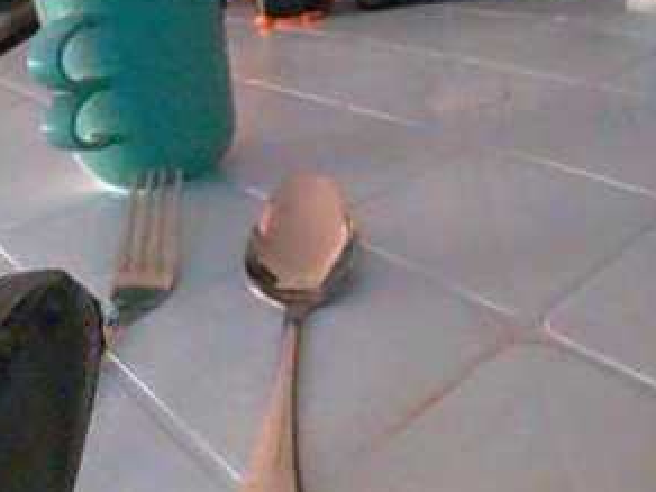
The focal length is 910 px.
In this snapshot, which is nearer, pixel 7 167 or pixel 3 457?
pixel 3 457

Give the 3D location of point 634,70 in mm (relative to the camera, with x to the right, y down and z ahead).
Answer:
(170, -97, 514)

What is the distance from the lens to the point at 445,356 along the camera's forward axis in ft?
0.873

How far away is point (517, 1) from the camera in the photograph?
718 mm

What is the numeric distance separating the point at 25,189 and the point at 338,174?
15.3 centimetres

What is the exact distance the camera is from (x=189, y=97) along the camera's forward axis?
1.290 feet

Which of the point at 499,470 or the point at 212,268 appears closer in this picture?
the point at 499,470

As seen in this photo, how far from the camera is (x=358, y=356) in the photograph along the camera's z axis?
27.0 centimetres

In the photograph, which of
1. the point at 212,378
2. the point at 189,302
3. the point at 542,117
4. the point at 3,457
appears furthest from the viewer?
the point at 542,117

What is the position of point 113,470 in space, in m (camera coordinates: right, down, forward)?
(-0.055, 0.058, 0.231)

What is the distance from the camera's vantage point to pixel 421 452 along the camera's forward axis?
228 millimetres

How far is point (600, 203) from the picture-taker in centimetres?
35.5

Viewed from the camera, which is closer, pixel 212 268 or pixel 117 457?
pixel 117 457

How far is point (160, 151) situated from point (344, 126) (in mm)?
111

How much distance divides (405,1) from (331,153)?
1.178 feet

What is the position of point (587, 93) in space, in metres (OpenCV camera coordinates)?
(0.137, -0.080, 0.487)

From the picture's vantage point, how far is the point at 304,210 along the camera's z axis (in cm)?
32.6

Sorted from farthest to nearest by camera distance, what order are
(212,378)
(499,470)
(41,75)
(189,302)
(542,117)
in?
1. (542,117)
2. (41,75)
3. (189,302)
4. (212,378)
5. (499,470)

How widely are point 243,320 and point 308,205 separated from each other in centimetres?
5.5

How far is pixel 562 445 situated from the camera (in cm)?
22.5

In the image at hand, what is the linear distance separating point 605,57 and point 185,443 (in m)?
0.405

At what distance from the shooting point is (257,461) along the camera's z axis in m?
0.227

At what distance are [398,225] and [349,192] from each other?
44 millimetres
